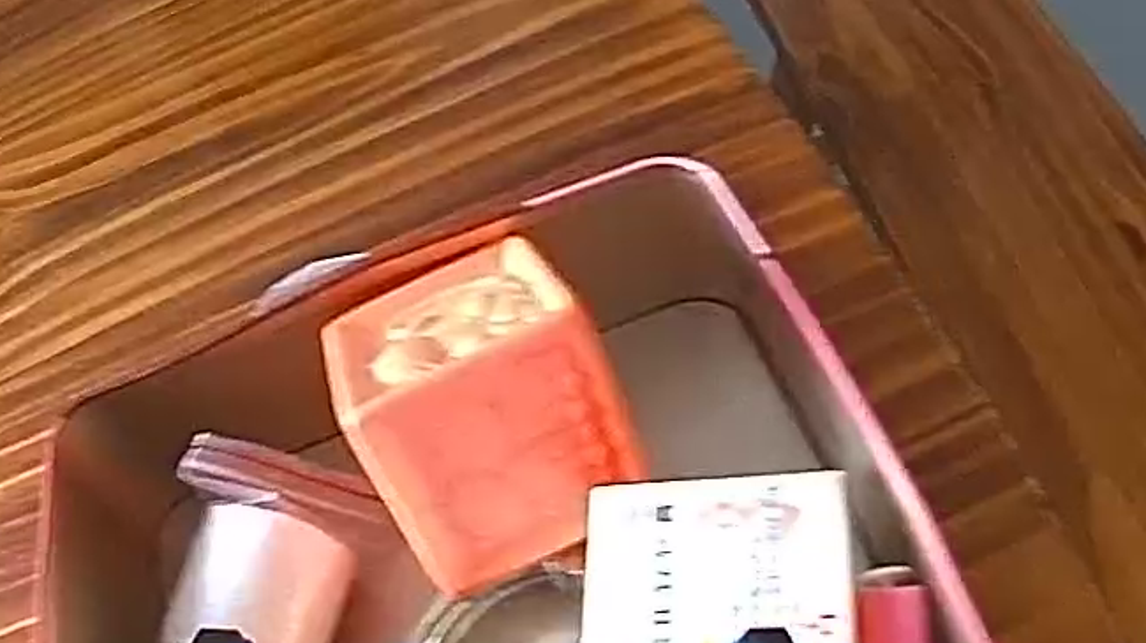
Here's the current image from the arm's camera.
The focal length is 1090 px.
Rejecting the object shown higher in the frame, which of the tape roll or the orange cube at (485, 406) would be chosen? Answer: the tape roll
If someone who confuses left with right were asked to point at the object on the right here, which would they point at, the tape roll or the orange cube at (485, 406)? Answer: the tape roll
If this photo were placed immediately to the right of another photo, would the tape roll be closer to the join than to this photo's outer edge? Answer: yes
